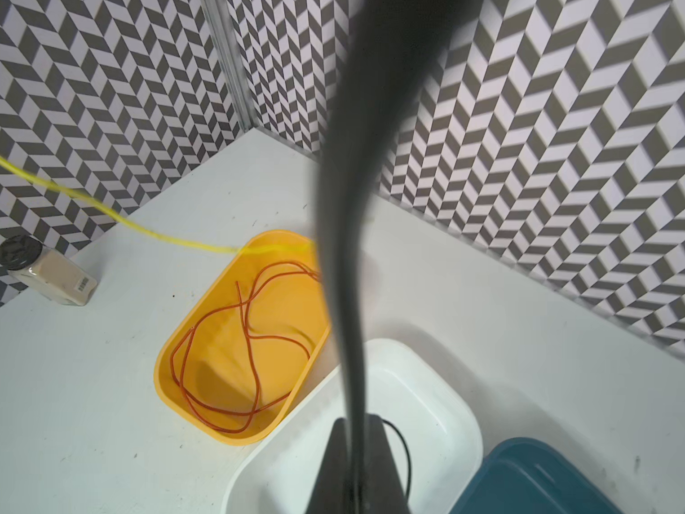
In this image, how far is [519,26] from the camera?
1.040 feet

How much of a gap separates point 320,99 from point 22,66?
40.9 cm

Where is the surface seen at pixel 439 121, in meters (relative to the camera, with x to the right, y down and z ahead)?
(0.138, -0.179, 0.429)

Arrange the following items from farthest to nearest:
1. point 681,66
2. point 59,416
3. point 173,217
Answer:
point 173,217 → point 59,416 → point 681,66

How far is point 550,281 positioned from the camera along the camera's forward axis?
469 mm

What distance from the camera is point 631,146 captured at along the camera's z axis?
31.4cm

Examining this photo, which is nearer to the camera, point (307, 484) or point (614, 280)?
point (307, 484)

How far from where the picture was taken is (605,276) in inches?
16.31

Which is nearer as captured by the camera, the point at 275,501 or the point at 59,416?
the point at 275,501

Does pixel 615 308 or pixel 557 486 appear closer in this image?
pixel 557 486

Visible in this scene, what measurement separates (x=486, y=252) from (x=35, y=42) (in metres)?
0.709

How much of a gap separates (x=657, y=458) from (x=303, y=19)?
0.700 m

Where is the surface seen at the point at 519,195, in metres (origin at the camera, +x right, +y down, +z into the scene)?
(0.246, -0.080, 0.421)

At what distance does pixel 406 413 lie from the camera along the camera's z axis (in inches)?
14.43

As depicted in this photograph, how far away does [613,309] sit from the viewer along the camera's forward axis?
0.432 meters

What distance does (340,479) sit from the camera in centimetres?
6.6

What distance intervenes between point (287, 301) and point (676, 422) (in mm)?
502

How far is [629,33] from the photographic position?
27.1 cm

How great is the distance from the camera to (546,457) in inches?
12.06

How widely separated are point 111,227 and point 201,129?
255 millimetres

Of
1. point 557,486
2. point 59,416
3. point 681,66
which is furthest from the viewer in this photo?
point 59,416

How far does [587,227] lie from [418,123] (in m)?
0.260

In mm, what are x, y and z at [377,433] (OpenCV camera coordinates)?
(9, 45, 80)
